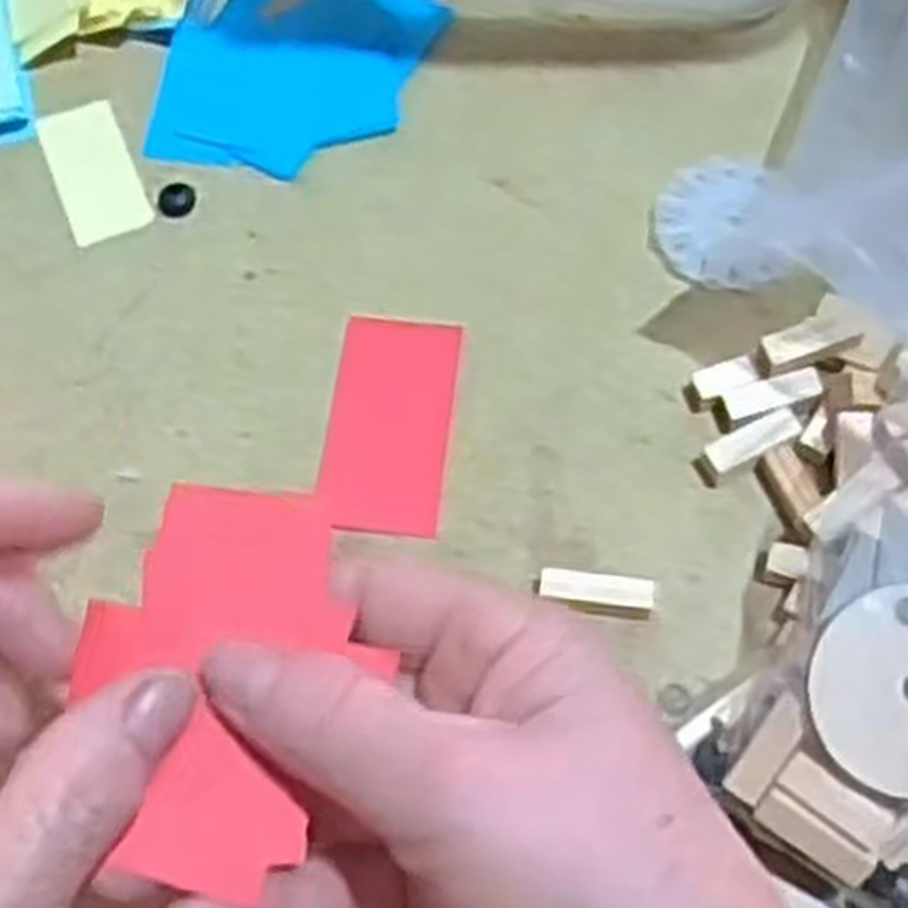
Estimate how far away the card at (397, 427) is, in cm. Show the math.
Endpoints: (404, 320), (372, 533)
Physical size ≈ 5.4 cm
Size in pixels = √((404 - 372)² + (533 - 320)²) = 215 px
Focal length ≈ 1380 px
Depth = focal length · physical size / size in pixels = 1380 · 5.4 / 215 = 34.7 cm
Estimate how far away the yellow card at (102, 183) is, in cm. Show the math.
Endpoints: (69, 109), (118, 237)
Physical size ≈ 3.7 cm
Size in pixels = √((118 - 69)² + (237 - 109)²) = 137 px
Depth = focal length · physical size / size in pixels = 1380 · 3.7 / 137 = 37.3 cm
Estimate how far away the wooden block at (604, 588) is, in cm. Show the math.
Endpoints: (538, 580), (655, 594)
Physical size ≈ 2.8 cm
Size in pixels = √((655 - 538)² + (594 - 580)²) = 118 px
Depth = focal length · physical size / size in pixels = 1380 · 2.8 / 118 = 32.7 cm
